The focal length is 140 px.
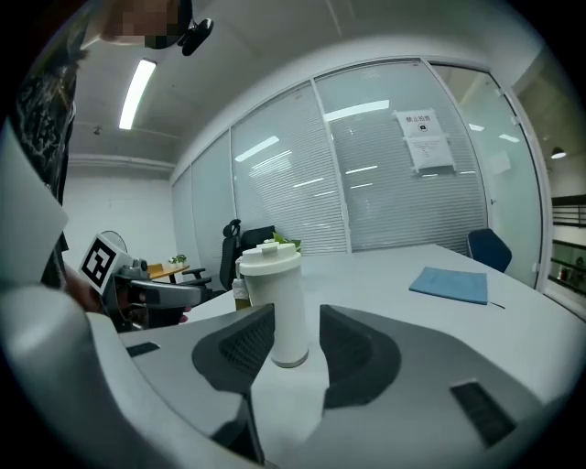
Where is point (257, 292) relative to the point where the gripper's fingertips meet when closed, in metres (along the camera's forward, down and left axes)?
(0.056, 0.015, 0.040)

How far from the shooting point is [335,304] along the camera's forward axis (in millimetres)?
351

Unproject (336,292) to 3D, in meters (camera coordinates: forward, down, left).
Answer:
(0.418, 0.176, -0.131)

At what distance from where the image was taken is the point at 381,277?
1.492ft

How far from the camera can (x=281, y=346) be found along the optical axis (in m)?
0.169

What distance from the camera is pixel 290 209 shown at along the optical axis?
114.5cm

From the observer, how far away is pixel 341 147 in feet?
2.991

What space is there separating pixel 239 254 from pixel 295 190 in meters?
0.749

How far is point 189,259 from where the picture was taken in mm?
2211

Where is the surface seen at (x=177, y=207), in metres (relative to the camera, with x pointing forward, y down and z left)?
(2.323, -0.632, 2.455)

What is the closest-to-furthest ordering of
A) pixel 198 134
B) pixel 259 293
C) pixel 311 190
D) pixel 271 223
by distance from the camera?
pixel 259 293 < pixel 311 190 < pixel 271 223 < pixel 198 134

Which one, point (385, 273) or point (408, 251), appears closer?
point (385, 273)

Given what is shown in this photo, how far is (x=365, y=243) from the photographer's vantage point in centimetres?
92.4

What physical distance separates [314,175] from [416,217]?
0.796 meters

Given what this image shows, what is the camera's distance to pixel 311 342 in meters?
0.229

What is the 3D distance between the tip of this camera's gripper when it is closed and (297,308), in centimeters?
7.9

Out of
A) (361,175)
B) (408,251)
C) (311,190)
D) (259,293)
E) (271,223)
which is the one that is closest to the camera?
(259,293)

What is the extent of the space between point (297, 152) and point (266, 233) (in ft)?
2.418

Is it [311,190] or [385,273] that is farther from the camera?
[311,190]

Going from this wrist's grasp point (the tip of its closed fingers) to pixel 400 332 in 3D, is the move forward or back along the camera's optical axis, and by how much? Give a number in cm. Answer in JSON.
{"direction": "back", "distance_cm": 5.3}

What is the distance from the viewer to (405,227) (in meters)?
0.791

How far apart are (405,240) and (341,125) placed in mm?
983

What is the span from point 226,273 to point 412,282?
127.9 centimetres

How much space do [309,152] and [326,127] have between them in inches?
9.93

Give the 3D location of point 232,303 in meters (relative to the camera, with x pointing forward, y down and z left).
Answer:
(0.430, 0.229, 0.220)

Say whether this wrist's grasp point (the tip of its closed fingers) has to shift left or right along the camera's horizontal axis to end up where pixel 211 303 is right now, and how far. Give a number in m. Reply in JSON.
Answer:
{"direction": "left", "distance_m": 0.298}
